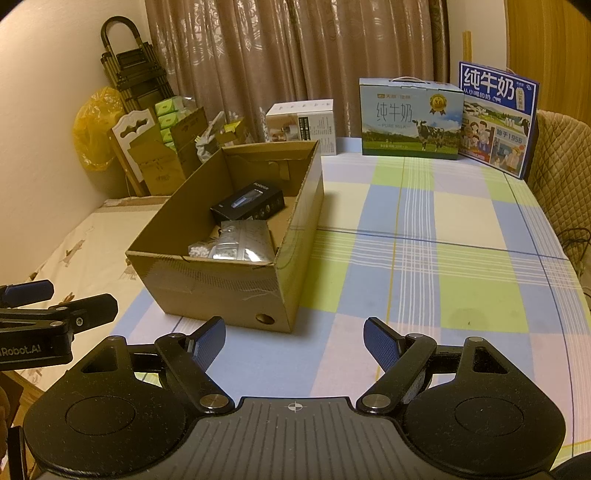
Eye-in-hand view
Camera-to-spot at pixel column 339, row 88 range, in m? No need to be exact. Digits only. 1.4
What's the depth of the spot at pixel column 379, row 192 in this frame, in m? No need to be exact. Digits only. 0.6
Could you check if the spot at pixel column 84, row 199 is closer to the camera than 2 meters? Yes.
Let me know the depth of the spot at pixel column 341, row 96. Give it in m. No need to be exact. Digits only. 1.4
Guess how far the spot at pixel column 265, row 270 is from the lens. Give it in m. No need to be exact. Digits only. 0.3
